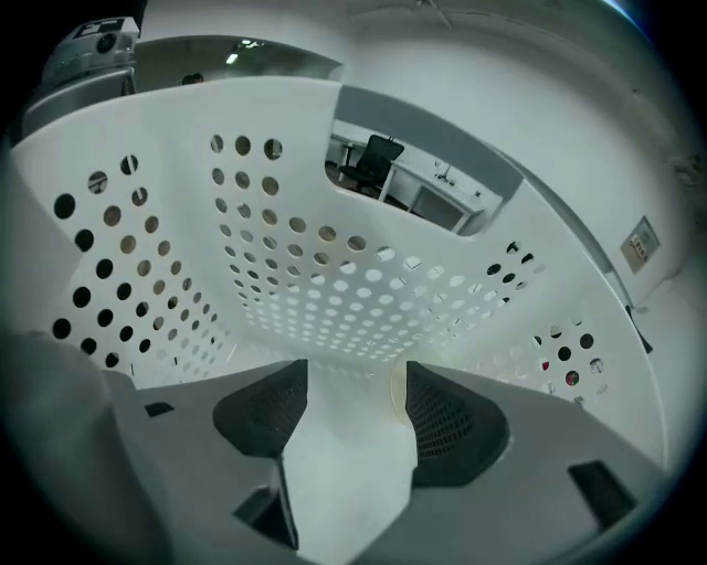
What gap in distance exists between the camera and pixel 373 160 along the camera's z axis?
1992 mm

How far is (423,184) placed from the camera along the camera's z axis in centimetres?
144.9

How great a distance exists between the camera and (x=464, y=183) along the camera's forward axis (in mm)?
1807

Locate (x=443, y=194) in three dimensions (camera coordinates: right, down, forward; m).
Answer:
(0.836, -0.816, 1.355)

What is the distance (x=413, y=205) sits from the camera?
2476mm

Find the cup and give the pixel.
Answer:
(398, 381)

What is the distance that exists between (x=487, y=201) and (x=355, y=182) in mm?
2122

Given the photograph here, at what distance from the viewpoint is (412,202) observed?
8.020 ft

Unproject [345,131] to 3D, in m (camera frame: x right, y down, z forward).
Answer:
(-0.182, -2.917, 2.596)

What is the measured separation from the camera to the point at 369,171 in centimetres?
207.6

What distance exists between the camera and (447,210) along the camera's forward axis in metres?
2.15

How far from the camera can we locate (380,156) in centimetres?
194.5
